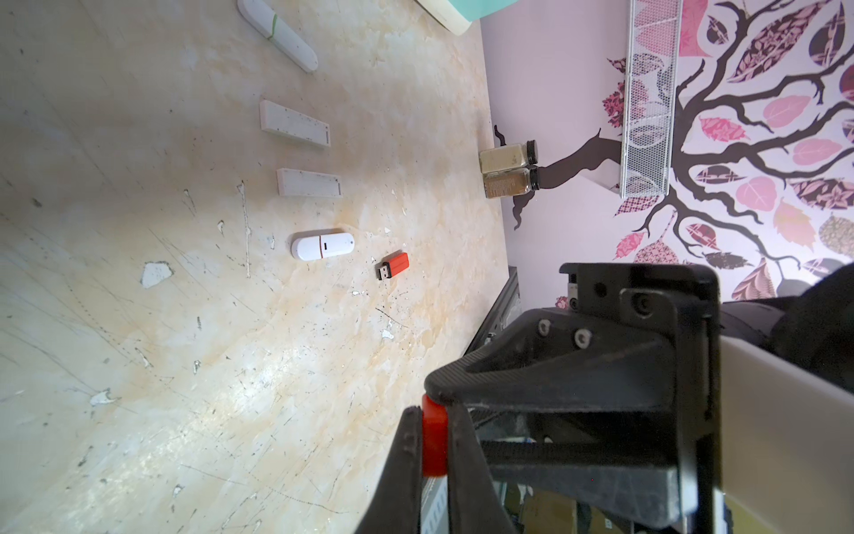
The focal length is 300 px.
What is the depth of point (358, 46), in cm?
29.5
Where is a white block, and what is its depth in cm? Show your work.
Location: (286, 123)
Endpoints: (259, 114), (328, 132)
Span in the image = √((328 - 259)² + (132 - 114)²) = 71 px
Actual span ≈ 5.4 cm
Distance = focal length × actual span / span in the image = 300 × 5.4 / 71 = 22.8 cm
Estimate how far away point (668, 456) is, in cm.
10.3
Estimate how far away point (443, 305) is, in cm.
44.2
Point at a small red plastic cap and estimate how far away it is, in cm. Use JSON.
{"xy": [434, 421], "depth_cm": 8.6}
